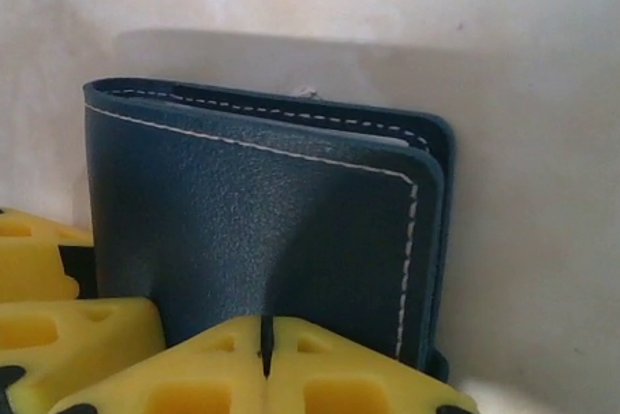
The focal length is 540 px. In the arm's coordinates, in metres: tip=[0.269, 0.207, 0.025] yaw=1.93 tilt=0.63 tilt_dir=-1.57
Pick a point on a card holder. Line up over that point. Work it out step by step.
Card holder: pixel (241, 202)
Spot straight below the gripper: (320, 302)
Offset right in the image: about -0.007 m
Offset up in the image: about 0.025 m
Image right, in the arm's axes = (cos(yaw), sin(yaw)) = (cos(1.93), sin(1.93)) = (-0.352, 0.936)
Image up, in the arm's axes = (-sin(yaw), cos(yaw)) = (-0.936, -0.352)
Move = offset right * image right + offset up * image up = -0.007 * (-0.352, 0.936) + 0.025 * (-0.936, -0.352) = (-0.021, -0.015) m
Target = tip + move = (0.269, 0.207) + (-0.021, -0.015) = (0.248, 0.192) m
Distance to move = sqrt((-0.021)^2 + (-0.015)^2) = 0.026 m
Already lined up (within 0.02 m)? 0.026 >= 0.02, so no
